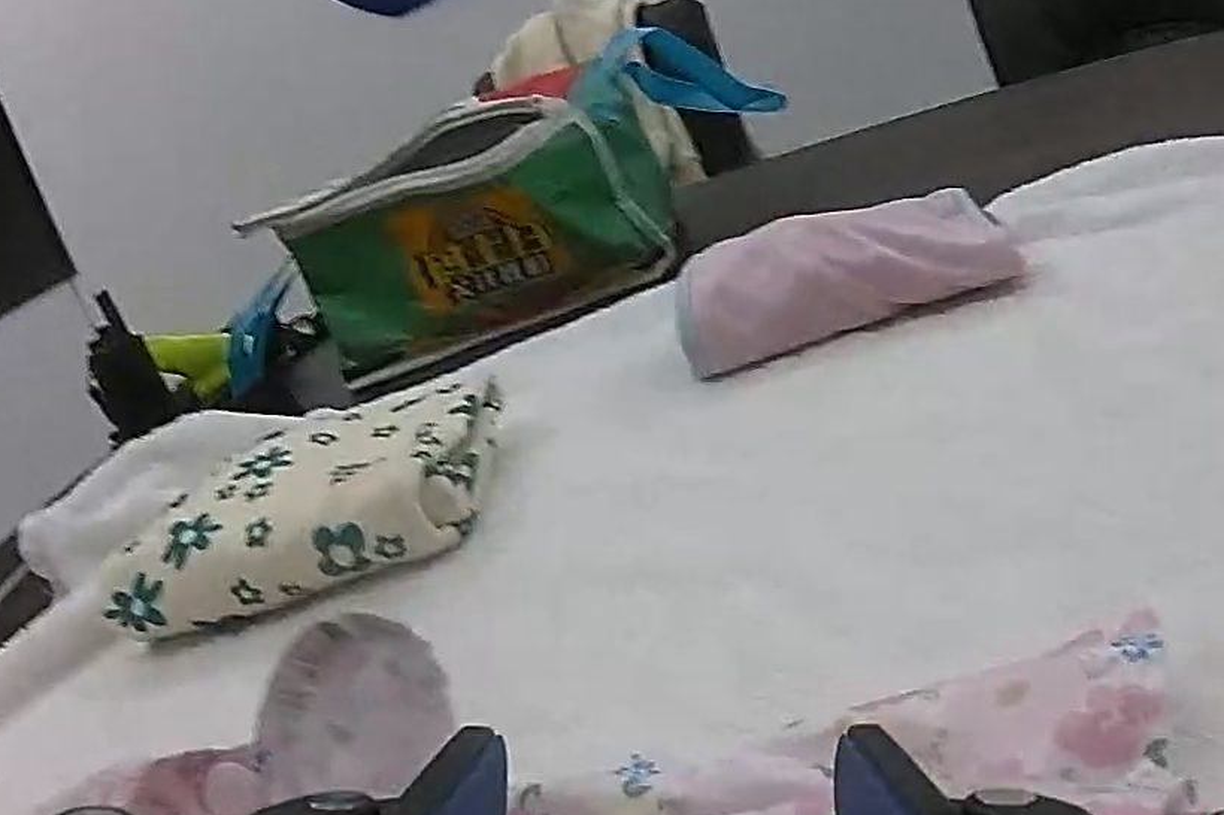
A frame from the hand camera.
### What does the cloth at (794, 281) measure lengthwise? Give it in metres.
0.160m.

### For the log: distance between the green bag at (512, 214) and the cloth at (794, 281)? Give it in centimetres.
32.6cm.

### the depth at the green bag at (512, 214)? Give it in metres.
0.774m.

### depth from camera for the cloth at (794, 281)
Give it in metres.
0.515m.

